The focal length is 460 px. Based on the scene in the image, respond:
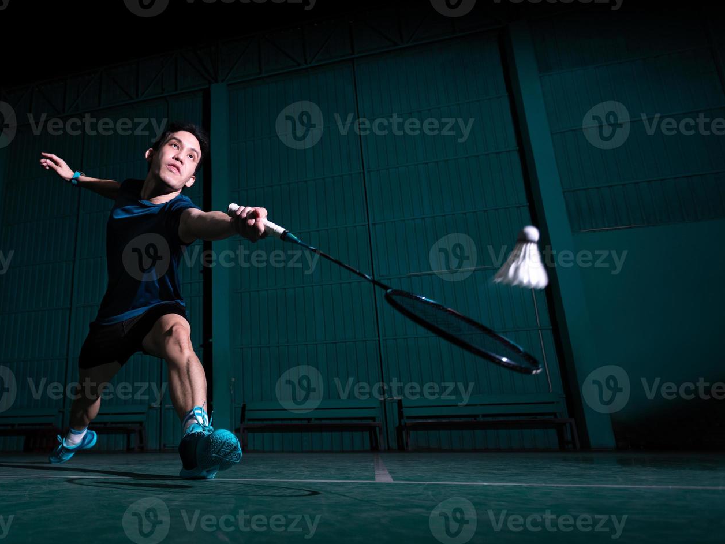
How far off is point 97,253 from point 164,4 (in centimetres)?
575

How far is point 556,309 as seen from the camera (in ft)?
27.6

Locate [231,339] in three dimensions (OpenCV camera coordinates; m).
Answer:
(-2.70, 1.38, 9.32)

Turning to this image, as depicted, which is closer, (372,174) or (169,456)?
(169,456)

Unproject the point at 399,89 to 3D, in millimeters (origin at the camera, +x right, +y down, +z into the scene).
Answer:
(799, -3987, 10140)

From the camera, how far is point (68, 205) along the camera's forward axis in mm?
10875

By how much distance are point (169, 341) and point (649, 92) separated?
9.90m

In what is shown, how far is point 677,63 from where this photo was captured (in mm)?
9086

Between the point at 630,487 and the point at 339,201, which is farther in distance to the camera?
the point at 339,201

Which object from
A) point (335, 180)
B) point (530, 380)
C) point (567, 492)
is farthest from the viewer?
point (335, 180)

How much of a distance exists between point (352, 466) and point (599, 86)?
8.72 m

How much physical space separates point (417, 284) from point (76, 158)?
9148 millimetres

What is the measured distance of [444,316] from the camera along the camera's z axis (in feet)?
9.90

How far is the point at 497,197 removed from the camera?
9231mm

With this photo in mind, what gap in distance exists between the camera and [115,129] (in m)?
11.2

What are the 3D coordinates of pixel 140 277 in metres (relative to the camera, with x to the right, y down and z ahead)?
(-1.51, 0.04, 3.05)

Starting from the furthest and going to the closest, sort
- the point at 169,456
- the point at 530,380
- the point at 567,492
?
the point at 530,380
the point at 169,456
the point at 567,492

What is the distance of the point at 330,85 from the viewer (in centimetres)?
1046

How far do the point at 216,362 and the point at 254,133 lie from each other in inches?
206

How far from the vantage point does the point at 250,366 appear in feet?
30.2

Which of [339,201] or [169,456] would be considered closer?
[169,456]

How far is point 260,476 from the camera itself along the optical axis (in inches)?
129

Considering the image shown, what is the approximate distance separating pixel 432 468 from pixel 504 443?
455 cm
